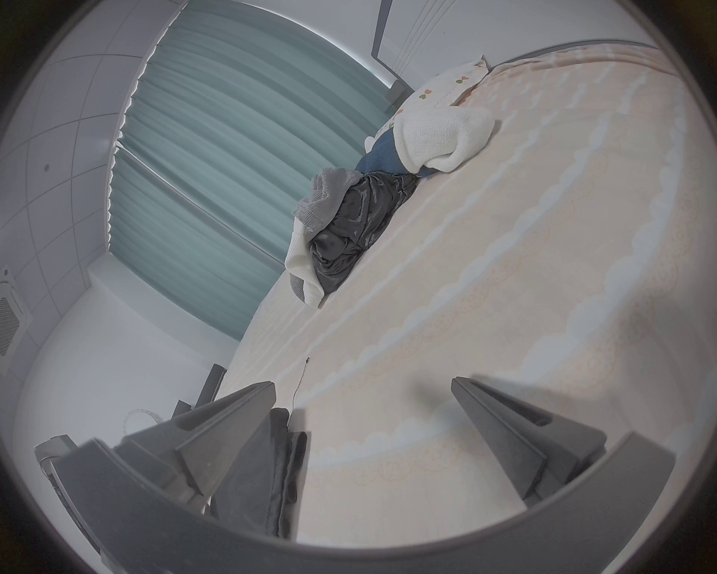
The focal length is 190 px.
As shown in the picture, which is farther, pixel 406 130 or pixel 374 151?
pixel 374 151

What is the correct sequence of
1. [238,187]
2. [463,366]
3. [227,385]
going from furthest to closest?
[238,187] > [227,385] > [463,366]

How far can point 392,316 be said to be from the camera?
17.6cm

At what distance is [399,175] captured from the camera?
1.002 feet

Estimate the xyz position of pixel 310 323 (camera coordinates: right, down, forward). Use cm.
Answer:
(-8.5, 6.3, 33.6)

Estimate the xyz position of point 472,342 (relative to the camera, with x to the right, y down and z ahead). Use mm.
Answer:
(67, 33, 102)

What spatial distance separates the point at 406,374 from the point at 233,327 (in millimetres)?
2857

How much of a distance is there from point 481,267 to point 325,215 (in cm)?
24.4

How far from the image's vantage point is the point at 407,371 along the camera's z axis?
128 mm

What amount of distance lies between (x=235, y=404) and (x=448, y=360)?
11.5cm

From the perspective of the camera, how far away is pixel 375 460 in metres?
0.10

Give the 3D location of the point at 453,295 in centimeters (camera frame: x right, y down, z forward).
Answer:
(7.0, 0.6, 13.3)

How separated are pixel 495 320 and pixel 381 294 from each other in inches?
5.01

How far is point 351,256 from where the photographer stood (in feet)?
1.06

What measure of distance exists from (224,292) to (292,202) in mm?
1364

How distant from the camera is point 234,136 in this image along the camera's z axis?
109.4cm

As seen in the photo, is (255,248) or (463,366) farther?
(255,248)

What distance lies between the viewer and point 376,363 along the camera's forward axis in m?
0.16

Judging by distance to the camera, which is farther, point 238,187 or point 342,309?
point 238,187

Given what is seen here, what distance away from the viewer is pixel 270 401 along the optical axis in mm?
86

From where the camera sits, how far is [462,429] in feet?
0.26

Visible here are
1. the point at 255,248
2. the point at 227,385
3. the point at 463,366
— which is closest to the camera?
the point at 463,366

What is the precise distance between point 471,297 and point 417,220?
151 mm
